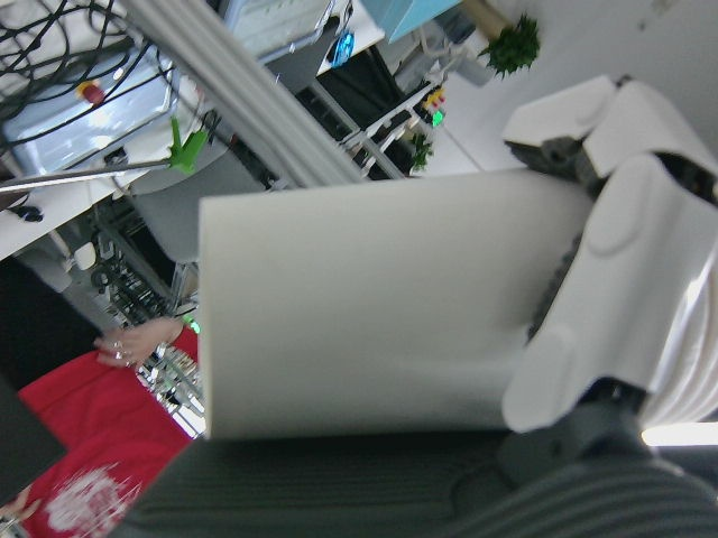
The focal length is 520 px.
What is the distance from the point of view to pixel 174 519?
3.84 inches

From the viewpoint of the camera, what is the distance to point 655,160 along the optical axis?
0.289ft

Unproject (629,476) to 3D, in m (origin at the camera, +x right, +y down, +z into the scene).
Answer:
(0.040, 0.030, 0.076)

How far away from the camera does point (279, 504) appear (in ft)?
0.306

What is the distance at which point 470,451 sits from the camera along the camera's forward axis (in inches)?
4.55

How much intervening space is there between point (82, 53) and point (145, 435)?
0.732 m

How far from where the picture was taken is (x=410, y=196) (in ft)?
0.377

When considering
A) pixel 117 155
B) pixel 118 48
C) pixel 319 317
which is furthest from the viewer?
pixel 117 155

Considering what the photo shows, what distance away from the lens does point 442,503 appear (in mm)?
91

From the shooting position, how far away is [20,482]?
1.625ft

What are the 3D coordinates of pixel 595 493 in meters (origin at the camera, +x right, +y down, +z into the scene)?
(0.034, 0.032, 0.076)

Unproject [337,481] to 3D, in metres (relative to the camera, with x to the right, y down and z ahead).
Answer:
(-0.005, 0.040, 0.100)

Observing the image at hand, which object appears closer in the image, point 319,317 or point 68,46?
point 319,317

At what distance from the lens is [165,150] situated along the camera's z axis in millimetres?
1120

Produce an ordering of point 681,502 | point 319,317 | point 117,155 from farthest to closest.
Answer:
1. point 117,155
2. point 319,317
3. point 681,502

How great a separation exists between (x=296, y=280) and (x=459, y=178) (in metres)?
0.044

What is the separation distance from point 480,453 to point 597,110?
0.250 ft

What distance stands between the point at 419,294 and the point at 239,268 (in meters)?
0.039

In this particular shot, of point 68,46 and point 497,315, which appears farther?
point 68,46

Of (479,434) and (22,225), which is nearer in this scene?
(479,434)

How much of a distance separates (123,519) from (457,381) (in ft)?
0.241

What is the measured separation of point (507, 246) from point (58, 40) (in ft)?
2.435

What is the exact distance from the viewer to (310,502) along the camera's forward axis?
0.093 meters
